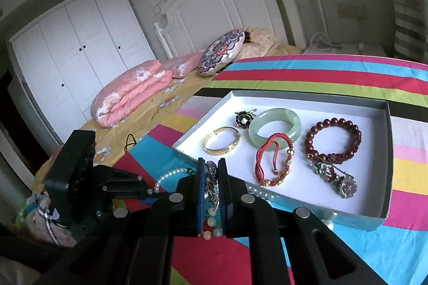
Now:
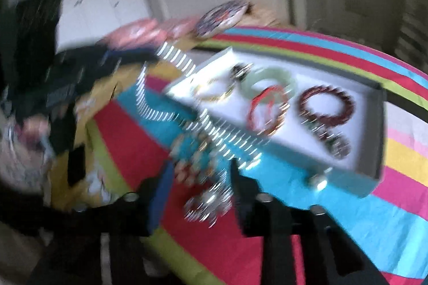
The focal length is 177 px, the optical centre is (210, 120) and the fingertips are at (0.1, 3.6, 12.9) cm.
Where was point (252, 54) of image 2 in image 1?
[255, 95]
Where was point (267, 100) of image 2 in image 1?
[273, 147]
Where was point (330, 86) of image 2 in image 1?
[334, 118]
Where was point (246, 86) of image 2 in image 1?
[252, 132]
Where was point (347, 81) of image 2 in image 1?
[351, 107]
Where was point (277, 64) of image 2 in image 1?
[280, 102]
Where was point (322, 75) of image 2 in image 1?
[325, 106]
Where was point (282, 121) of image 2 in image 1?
[289, 168]
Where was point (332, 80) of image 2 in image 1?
[336, 108]
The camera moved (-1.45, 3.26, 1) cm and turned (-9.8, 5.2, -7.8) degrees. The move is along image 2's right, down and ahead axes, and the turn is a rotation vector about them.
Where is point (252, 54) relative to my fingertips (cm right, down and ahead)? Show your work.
In image 1: (255, 95)
Lens distortion: too large to triangulate
Depth by eye ≈ 30.9 cm
Right of the camera ≈ 7.9 cm
Down from the camera ≈ -12.3 cm
From the fingertips = (right, down, depth) − fingertips = (7.9, -12.3, 30.9) − (0.1, 3.6, 12.9) = (7.8, -15.9, 18.0) cm
Between the fingers? no
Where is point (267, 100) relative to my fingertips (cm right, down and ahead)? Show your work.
In image 1: (273, 147)
Lens distortion: too large to triangulate
Depth by eye ≈ 21.9 cm
Right of the camera ≈ 7.3 cm
Down from the camera ≈ -2.6 cm
From the fingertips = (right, down, depth) − fingertips = (7.3, -2.6, 21.9) − (0.1, 3.6, 12.9) = (7.2, -6.2, 9.0) cm
Between the fingers? no
